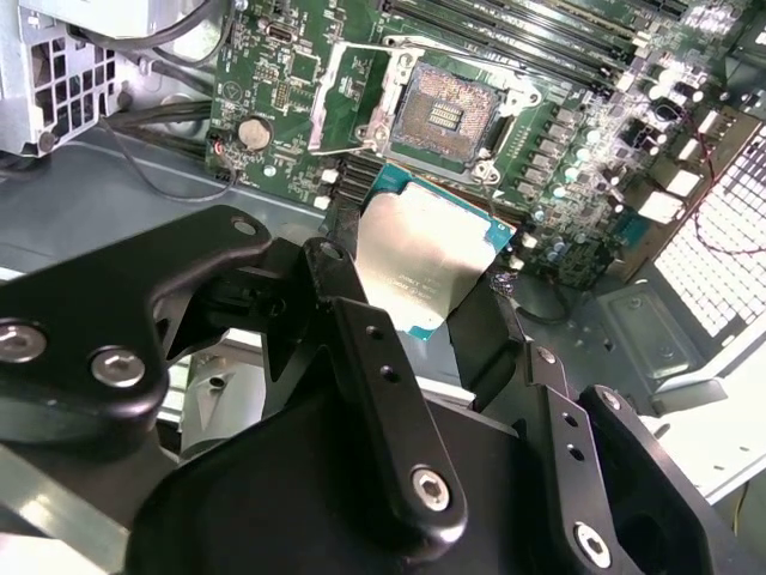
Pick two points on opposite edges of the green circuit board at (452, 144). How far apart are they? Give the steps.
Physical size ≈ 29.4 cm
Edge pixels: (224, 144), (673, 144)
Size in the image = 673 - 224 = 449 px
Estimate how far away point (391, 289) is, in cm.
14.7
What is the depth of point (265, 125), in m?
0.30
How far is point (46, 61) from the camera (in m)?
0.23
